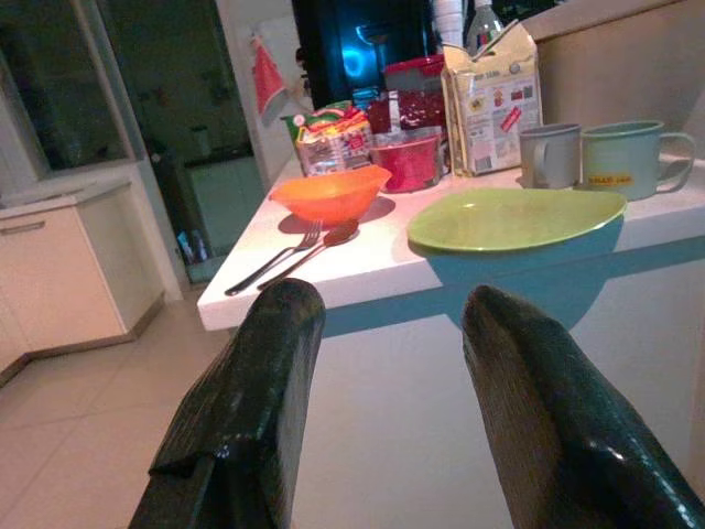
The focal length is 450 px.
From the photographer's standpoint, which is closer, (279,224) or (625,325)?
(625,325)

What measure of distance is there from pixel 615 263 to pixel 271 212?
55.2 cm

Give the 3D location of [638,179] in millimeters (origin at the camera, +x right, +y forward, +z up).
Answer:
(318, 504, 96)

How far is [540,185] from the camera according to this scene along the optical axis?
0.616m

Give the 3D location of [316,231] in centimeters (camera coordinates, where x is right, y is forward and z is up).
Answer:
(-5.7, 62.3, 4.4)

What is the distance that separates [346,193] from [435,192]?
0.203 meters

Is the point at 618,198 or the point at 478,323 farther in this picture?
the point at 618,198

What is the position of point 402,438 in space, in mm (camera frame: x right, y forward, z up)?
(57, 562, -220)

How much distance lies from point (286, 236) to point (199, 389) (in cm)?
58.7

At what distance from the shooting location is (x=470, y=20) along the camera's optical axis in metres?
0.912

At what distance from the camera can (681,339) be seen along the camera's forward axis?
0.535 meters

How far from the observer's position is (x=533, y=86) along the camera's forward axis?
0.741 m

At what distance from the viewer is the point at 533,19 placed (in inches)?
28.58

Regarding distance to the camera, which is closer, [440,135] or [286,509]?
[286,509]

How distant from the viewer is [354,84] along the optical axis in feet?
3.070

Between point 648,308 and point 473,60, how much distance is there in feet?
1.634

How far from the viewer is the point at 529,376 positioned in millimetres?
67

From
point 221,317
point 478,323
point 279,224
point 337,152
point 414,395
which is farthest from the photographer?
point 337,152

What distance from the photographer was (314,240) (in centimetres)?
59.0

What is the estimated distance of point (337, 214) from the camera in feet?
2.030

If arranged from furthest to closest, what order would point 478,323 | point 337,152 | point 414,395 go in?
point 337,152 > point 414,395 > point 478,323

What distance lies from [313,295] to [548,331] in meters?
0.047

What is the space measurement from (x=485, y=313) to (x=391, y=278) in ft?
1.229
